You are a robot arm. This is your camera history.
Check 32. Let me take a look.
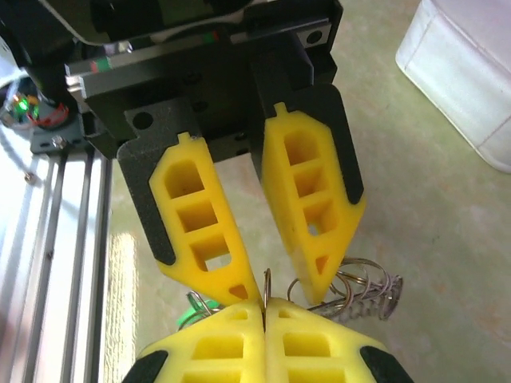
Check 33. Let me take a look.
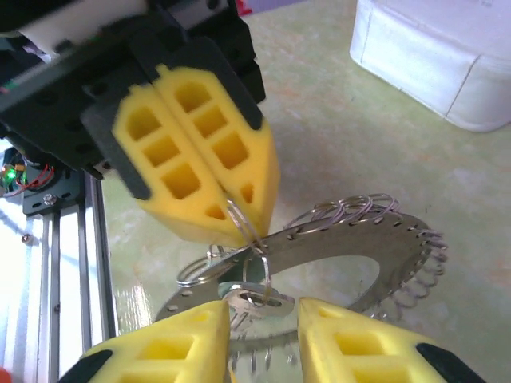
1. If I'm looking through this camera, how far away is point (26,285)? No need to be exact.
The range from the camera to point (26,285) is 0.32 metres.
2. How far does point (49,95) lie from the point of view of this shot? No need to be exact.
In this image, the depth of point (49,95) is roughly 0.11 metres.
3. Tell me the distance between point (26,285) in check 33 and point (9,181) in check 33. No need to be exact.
The vector from point (26,285) in check 33 to point (9,181) in check 33 has a length of 0.16 metres.
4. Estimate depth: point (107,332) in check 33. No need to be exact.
The camera is separated from point (107,332) in check 33 by 0.29 metres.
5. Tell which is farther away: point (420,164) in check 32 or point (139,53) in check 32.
Measured from the camera, the farther of point (420,164) in check 32 and point (139,53) in check 32 is point (420,164) in check 32.
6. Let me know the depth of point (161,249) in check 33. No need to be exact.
In camera coordinates, point (161,249) in check 33 has a depth of 0.33 metres.
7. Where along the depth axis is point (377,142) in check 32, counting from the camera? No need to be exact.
The distance from the camera to point (377,142) in check 32 is 0.39 metres.
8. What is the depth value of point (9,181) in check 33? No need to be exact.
Seen from the camera, point (9,181) in check 33 lies at a depth of 0.40 metres.
